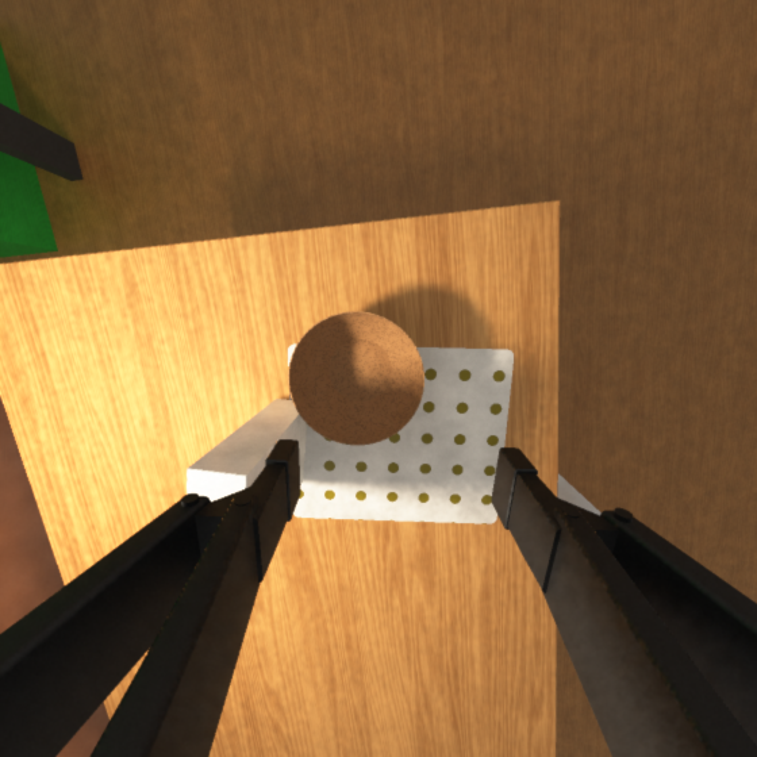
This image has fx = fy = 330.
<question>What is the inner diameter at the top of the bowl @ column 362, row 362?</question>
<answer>Around 15.7 centimeters.</answer>
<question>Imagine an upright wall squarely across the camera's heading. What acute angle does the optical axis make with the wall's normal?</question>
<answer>Around 79 degrees.</answer>
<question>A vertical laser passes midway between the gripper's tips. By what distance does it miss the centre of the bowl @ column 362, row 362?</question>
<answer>Around 4.1 centimeters.</answer>
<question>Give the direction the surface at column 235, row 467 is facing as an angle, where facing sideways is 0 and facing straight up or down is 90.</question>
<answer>Around 1 degree.</answer>
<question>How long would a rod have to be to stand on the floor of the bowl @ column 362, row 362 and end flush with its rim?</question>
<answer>Around 6.8 centimeters.</answer>
